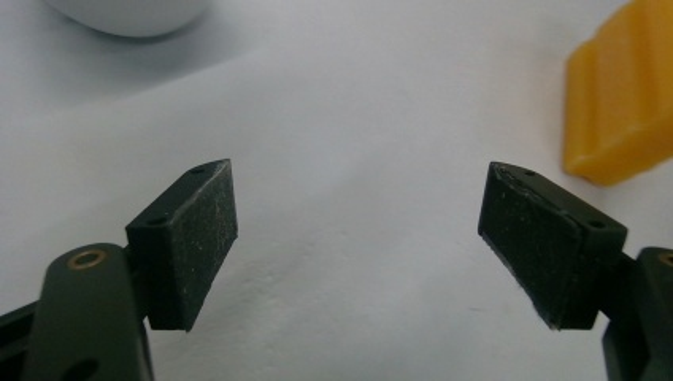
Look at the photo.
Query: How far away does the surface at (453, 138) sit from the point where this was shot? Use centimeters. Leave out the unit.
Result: 20.1
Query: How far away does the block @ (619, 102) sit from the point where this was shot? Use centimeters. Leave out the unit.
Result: 17.5
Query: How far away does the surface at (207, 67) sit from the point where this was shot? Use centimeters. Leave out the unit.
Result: 18.3
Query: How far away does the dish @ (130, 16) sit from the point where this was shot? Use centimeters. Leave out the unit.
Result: 15.0
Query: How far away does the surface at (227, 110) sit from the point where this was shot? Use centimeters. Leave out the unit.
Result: 17.3
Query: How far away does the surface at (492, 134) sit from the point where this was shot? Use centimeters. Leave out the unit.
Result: 21.1
